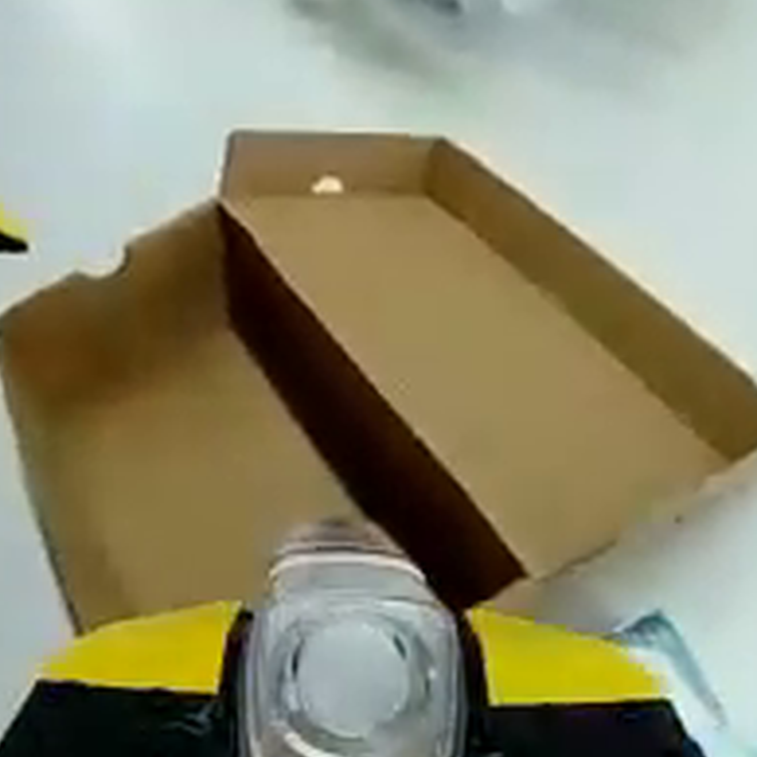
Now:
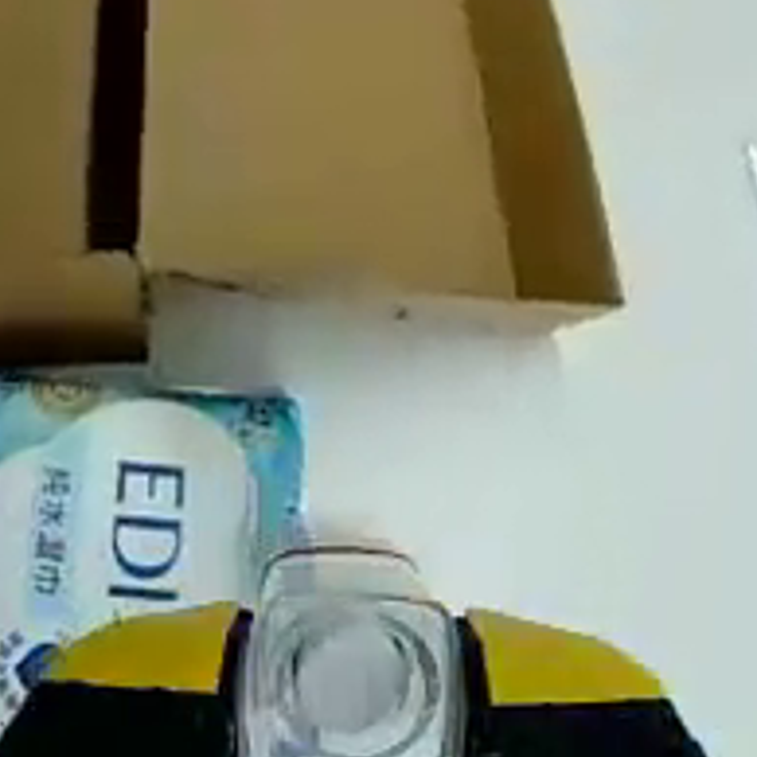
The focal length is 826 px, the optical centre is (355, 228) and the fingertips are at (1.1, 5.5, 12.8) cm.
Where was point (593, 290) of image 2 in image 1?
out of view
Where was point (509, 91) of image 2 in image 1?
[631, 343]
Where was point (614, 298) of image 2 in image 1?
out of view
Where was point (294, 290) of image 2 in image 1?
[617, 542]
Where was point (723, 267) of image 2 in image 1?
out of view
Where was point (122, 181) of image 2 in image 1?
[466, 545]
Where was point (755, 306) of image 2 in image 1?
out of view
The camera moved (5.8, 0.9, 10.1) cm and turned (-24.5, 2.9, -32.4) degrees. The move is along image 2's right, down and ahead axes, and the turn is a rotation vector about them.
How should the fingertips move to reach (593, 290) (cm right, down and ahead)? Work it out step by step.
In image 1: out of view, so can't triangulate
Depth by eye ≈ 27.6 cm
Right of the camera ≈ 8.2 cm
Down from the camera ≈ 2.2 cm
Offset = (right, down, depth) - fingertips = (8.2, 2.2, 27.6) - (1.1, 5.5, 12.8) = (7.1, -3.3, 14.8) cm
Would closing now pinch that exact spot? no
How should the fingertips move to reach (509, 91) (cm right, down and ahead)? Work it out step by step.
In image 1: (631, 343)
Lens distortion: too large to triangulate
Depth by eye ≈ 32.2 cm
Right of the camera ≈ 6.1 cm
Down from the camera ≈ -5.5 cm
Offset = (right, down, depth) - fingertips = (6.1, -5.5, 32.2) - (1.1, 5.5, 12.8) = (5.0, -11.0, 19.4) cm
Would closing now pinch that exact spot? no
